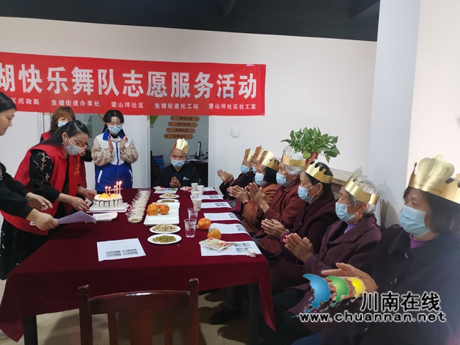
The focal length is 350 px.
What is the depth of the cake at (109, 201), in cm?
273.5
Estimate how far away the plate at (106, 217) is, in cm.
235.7
